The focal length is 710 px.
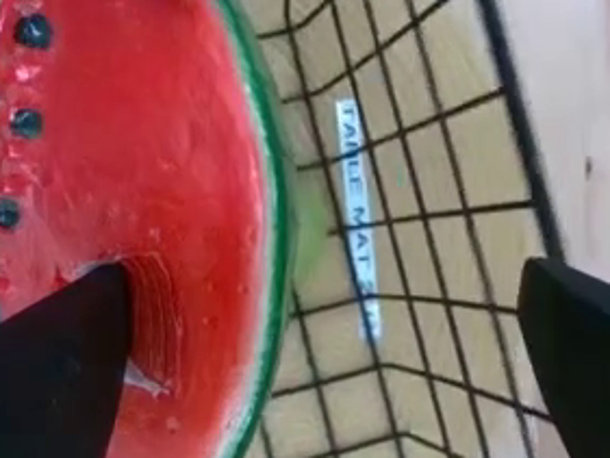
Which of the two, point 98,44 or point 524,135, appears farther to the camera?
point 524,135

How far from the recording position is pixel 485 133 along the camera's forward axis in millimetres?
299

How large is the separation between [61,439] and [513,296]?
0.817ft

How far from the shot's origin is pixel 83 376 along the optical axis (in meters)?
0.084

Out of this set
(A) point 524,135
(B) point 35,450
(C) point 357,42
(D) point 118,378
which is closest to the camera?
(B) point 35,450

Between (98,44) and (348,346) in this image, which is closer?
(98,44)

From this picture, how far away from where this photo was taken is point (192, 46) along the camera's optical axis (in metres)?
0.100

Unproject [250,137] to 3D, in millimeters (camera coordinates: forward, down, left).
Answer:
(101, -13, 8)

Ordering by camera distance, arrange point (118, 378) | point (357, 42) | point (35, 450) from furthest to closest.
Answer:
point (357, 42) > point (118, 378) > point (35, 450)

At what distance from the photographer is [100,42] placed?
4.04 inches

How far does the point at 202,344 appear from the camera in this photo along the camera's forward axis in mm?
108

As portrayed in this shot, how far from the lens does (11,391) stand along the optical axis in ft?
0.221

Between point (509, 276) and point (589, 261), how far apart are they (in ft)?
0.115

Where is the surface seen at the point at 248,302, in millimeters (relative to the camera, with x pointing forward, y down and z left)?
(106, 11, 9)

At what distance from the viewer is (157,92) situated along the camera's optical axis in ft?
0.336

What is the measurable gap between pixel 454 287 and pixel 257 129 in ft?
0.695

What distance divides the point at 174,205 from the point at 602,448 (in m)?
0.065

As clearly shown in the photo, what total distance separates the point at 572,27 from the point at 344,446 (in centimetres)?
20.1

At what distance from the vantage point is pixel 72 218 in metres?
0.108

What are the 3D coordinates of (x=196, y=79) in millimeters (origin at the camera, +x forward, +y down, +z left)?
(101, -22, 16)

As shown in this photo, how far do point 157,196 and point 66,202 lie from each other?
0.015 meters

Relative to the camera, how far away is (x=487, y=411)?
30.0 cm

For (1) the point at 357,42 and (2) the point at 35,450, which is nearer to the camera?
(2) the point at 35,450
